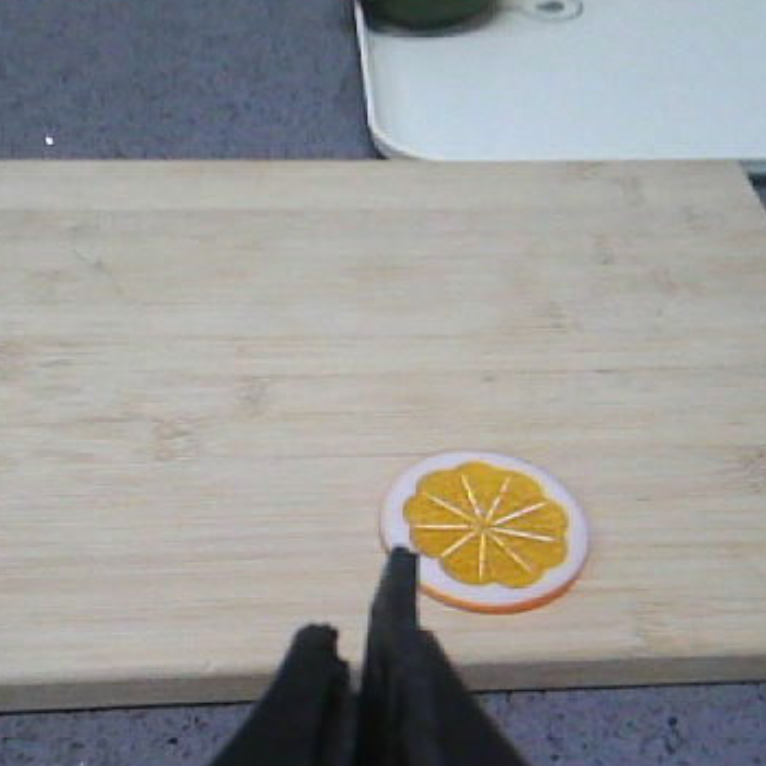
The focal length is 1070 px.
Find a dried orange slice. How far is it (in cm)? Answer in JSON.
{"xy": [497, 530], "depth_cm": 29.9}
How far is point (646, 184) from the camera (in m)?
0.43
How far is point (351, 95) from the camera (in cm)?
51.4
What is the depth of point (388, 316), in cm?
37.1
